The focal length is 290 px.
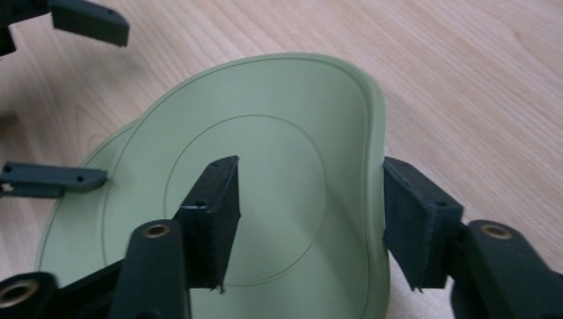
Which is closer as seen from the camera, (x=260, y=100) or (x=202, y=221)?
(x=202, y=221)

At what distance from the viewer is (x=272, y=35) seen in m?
0.191

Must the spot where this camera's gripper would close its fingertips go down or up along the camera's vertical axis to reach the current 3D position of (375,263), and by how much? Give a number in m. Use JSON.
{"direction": "down", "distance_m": 0.025}

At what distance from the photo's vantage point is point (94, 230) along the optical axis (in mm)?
151

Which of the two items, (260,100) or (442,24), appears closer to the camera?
(260,100)

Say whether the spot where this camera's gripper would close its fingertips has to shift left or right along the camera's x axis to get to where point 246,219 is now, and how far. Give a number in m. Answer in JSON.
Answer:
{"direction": "left", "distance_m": 0.023}

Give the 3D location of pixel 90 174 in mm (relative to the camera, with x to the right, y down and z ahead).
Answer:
(-96, 7, 145)

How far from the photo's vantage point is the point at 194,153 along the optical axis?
150mm

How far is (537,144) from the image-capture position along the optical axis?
0.463 ft

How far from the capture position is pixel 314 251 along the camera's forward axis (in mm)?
103

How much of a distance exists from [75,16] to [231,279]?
0.172m

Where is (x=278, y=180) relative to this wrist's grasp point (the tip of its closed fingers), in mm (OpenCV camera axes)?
(-10, 0, 11)

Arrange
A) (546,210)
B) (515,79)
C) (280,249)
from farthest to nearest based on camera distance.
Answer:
(515,79)
(546,210)
(280,249)

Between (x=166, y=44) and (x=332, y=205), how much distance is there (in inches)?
6.76

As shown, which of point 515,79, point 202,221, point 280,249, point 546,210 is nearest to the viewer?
point 202,221

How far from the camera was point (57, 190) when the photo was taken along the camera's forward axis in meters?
0.137

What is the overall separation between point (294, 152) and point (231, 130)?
0.038 m

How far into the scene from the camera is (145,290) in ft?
0.162

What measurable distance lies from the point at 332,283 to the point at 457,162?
95 millimetres

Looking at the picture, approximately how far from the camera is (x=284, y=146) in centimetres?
12.9

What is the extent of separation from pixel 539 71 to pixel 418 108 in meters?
0.066

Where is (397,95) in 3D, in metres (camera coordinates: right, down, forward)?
(0.066, -0.037, 0.162)

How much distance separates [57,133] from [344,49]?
198 millimetres

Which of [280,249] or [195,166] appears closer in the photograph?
[280,249]

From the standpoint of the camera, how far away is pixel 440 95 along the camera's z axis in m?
0.158

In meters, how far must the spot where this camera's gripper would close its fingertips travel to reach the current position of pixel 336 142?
0.021

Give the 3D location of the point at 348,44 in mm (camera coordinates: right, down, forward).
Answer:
(42, -72, 178)
